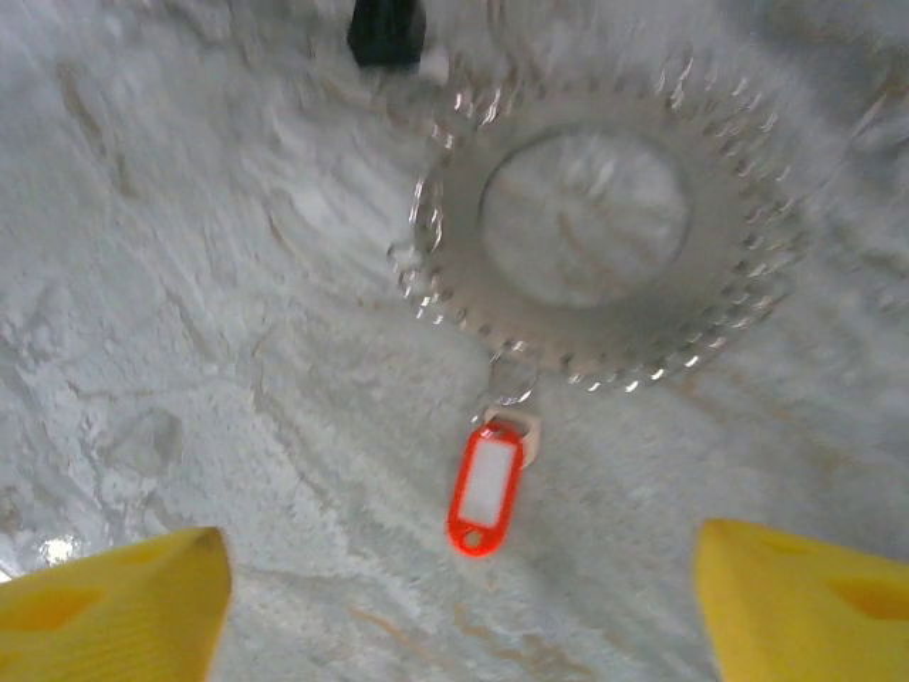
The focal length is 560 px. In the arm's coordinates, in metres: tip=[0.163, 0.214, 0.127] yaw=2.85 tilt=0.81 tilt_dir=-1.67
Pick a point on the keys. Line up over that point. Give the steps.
Keys: at (486, 490)
Spot straight below the gripper: (522, 546)
Offset right in the picture ≈ -0.012 m
Offset up in the picture ≈ 0.020 m
Picture right, in the arm's axes = (cos(yaw), sin(yaw)) = (cos(2.85), sin(2.85)) = (-0.958, 0.287)
Picture up, in the arm's axes = (-sin(yaw), cos(yaw)) = (-0.287, -0.958)
Move = offset right × picture right + offset up × picture up = -0.012 × (-0.958, 0.287) + 0.020 × (-0.287, -0.958) = (0.006, -0.023) m
New position = tip + move = (0.163, 0.214) + (0.006, -0.023) = (0.169, 0.191) m
Length of the move = √(0.006² + (-0.023)²) = 0.024 m
Lined up before moving (within 0.02 m)? 0.024 ≥ 0.02, so no
